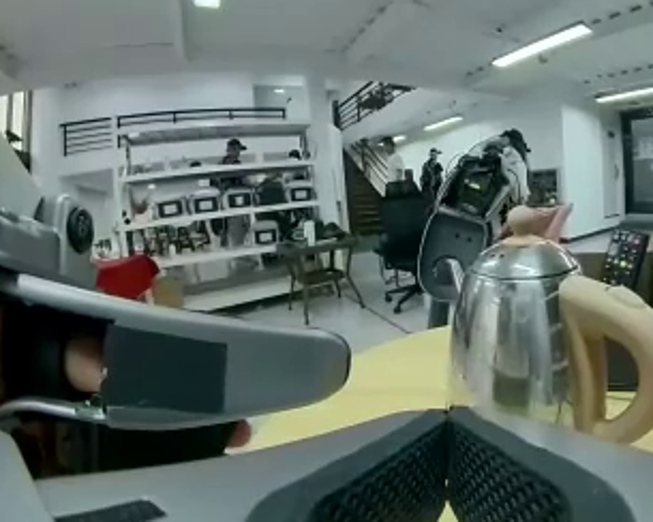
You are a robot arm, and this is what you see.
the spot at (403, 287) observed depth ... 3.01 metres
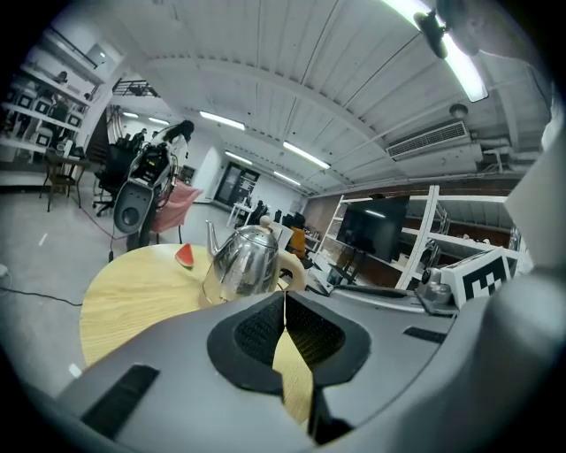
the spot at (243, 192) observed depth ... 5.21 metres
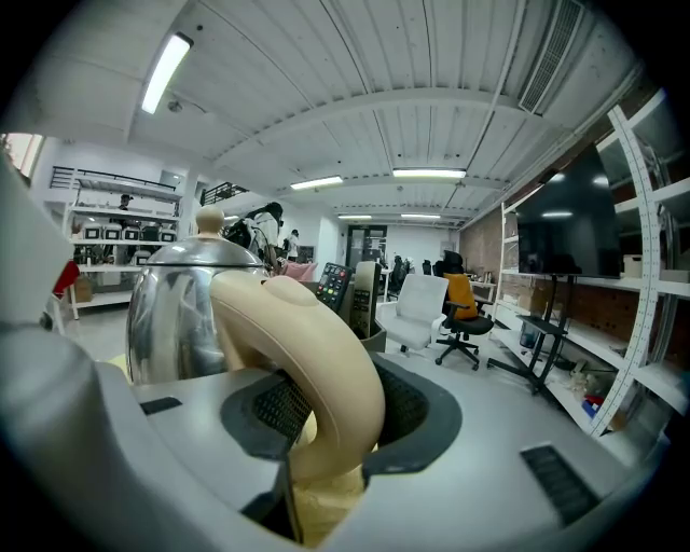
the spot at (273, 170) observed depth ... 3.29 metres
